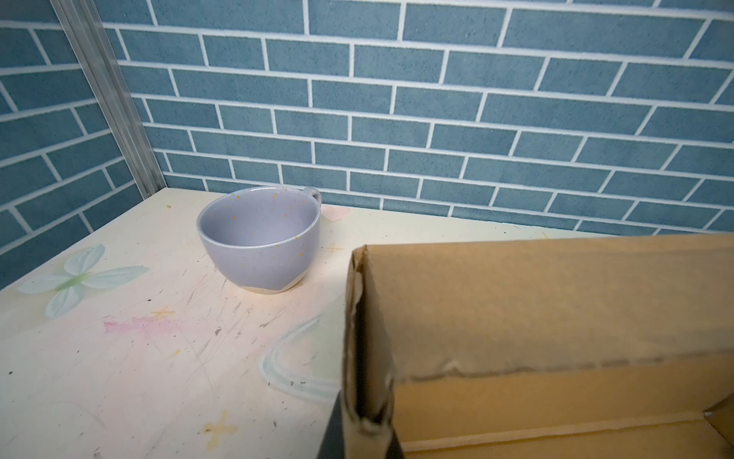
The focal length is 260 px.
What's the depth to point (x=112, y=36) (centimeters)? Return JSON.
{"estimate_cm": 37.9}
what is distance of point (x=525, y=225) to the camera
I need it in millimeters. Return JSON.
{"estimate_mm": 467}
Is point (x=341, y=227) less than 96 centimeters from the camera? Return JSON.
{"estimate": true}
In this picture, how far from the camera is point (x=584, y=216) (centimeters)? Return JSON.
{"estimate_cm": 45.0}
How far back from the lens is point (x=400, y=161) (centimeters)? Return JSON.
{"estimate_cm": 43.5}
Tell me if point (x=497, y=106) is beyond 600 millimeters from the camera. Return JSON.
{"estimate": false}
